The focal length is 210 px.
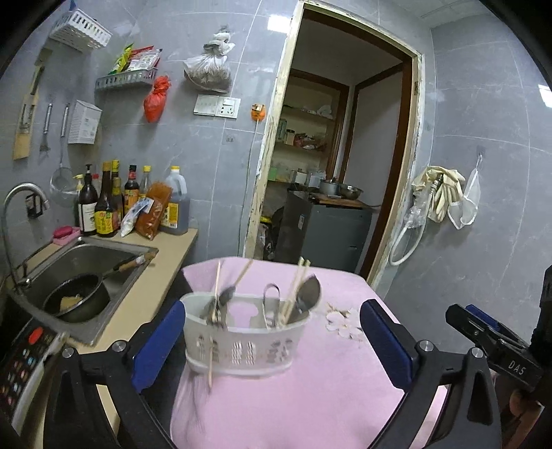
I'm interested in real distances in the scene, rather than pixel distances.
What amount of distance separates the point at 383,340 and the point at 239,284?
0.467 metres

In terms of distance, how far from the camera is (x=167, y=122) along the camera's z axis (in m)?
0.666

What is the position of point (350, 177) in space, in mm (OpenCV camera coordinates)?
(712, -581, 1791)

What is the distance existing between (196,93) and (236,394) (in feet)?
3.008

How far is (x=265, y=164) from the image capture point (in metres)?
0.806

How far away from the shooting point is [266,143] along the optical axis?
769 mm

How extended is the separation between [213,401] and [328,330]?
0.984ft

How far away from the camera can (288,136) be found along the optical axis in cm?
196.0

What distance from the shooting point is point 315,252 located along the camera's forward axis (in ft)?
4.547

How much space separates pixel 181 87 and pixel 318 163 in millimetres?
1772

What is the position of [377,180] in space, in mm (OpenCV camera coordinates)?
(765, -439, 1374)

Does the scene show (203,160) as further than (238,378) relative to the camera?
Yes

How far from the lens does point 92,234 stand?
1.886 ft

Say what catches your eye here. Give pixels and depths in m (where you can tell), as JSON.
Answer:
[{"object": "pink tablecloth", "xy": [310, 397], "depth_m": 0.273}, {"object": "white utensil caddy", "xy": [242, 340], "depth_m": 0.258}, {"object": "spoon", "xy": [308, 293], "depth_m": 0.303}, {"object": "sink", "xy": [82, 262]}]

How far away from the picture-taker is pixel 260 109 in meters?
0.684

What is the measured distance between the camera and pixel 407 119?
82.7 cm

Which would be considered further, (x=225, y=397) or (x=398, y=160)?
(x=398, y=160)

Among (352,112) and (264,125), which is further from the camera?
(352,112)
